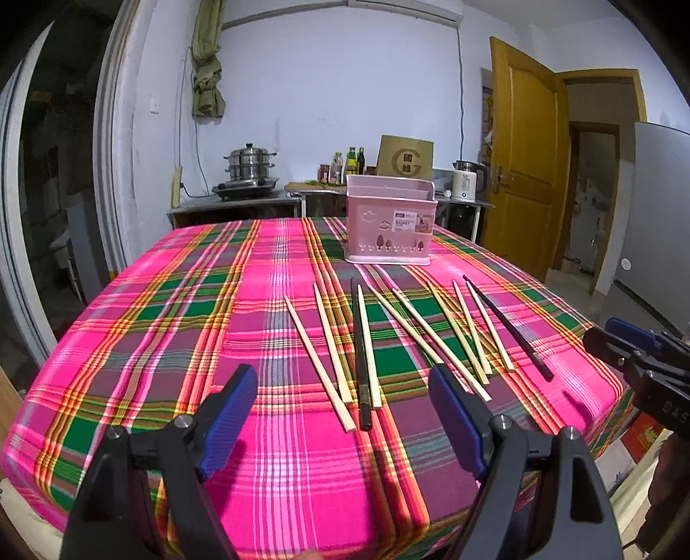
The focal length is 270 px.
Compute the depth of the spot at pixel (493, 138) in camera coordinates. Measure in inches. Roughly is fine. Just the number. 48
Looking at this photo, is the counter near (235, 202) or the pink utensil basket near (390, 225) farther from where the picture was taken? counter
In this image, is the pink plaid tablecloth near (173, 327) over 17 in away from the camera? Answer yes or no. No
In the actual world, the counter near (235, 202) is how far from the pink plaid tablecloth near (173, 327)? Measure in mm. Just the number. 1114
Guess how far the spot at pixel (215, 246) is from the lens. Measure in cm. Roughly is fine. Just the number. 50
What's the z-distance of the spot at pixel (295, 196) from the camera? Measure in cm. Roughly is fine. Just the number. 124
